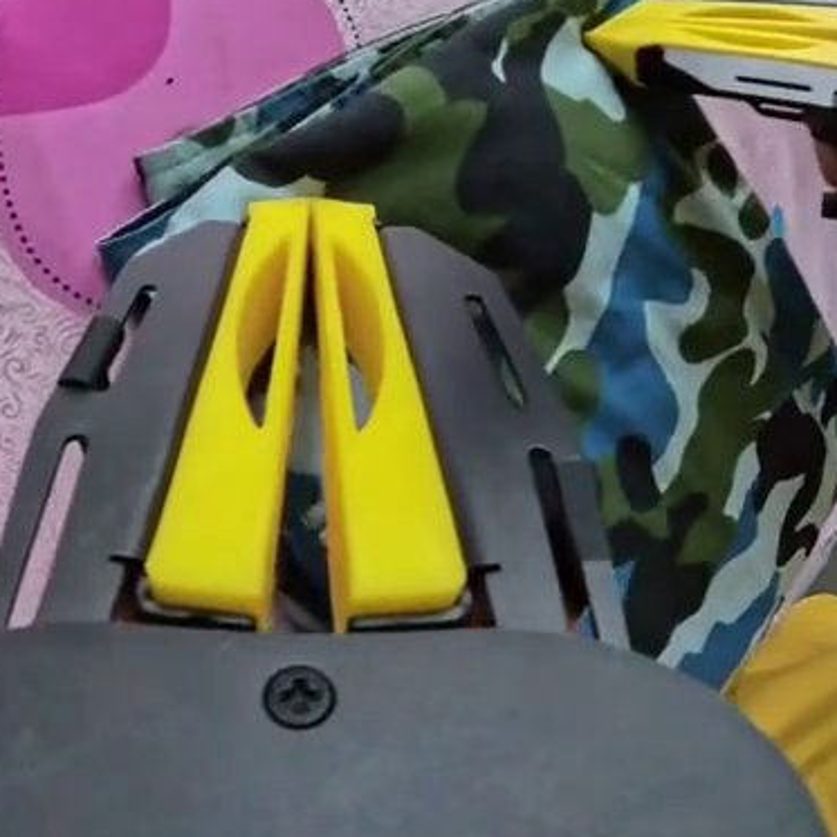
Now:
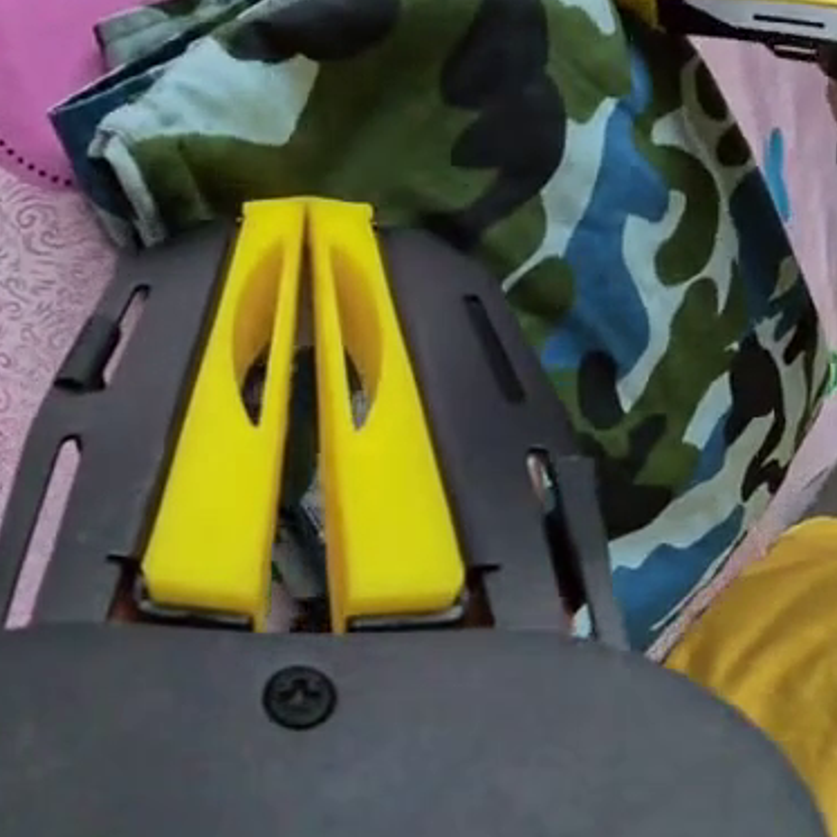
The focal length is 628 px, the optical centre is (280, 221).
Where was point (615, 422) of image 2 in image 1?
[654, 504]
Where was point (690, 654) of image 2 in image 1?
hidden
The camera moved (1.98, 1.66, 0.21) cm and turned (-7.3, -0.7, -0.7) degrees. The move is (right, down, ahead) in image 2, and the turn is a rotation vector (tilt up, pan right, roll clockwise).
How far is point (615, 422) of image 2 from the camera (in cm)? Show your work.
Match in image 1: (654, 504)
Lens distortion: too large to triangulate
Depth ≈ 25.5 cm
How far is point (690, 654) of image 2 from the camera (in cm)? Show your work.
Match in image 1: hidden, so can't triangulate
Depth ≈ 38.4 cm
